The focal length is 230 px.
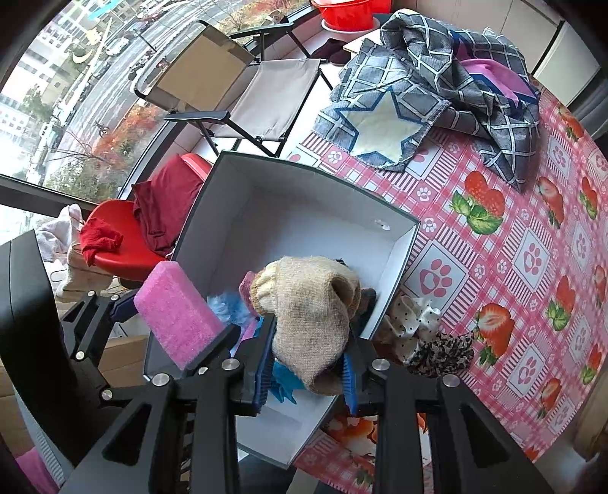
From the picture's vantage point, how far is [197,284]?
0.881 feet

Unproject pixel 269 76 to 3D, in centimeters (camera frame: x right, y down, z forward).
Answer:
(-14.0, -68.7, 67.2)

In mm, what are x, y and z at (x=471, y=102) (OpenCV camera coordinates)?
(218, -208, 199)

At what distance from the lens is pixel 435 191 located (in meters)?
0.259

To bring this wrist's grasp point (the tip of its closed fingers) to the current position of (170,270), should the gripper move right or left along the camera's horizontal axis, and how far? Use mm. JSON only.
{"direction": "left", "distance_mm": 95}

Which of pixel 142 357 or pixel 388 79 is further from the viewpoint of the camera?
pixel 142 357

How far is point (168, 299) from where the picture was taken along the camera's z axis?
0.138 m

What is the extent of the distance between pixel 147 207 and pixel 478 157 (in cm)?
84.5

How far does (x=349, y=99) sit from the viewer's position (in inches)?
9.92

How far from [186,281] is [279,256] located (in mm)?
149

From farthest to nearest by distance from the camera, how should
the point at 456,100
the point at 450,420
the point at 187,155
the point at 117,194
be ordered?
the point at 117,194, the point at 187,155, the point at 456,100, the point at 450,420

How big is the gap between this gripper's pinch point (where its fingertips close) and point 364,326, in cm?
9.8

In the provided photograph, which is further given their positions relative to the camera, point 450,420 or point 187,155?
point 187,155

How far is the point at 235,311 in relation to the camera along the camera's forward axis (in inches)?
10.00

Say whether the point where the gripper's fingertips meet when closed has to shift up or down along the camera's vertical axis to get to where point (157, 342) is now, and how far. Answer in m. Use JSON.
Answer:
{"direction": "down", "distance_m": 0.060}

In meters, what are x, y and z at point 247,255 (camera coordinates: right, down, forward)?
(-0.076, -0.006, 0.296)

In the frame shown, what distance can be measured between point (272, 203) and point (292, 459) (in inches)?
11.96

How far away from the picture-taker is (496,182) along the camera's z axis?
0.241m

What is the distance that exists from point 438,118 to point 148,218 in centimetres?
77.2

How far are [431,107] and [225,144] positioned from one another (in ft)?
3.206

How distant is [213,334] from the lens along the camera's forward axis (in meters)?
0.136

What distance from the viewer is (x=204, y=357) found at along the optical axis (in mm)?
119

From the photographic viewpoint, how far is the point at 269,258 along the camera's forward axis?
11.42 inches

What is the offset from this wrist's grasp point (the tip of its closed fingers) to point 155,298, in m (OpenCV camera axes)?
(-0.106, -0.010, 0.009)

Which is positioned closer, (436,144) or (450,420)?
(450,420)

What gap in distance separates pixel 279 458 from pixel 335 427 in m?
0.073

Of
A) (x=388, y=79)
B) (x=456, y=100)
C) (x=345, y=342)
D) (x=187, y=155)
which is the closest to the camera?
(x=345, y=342)
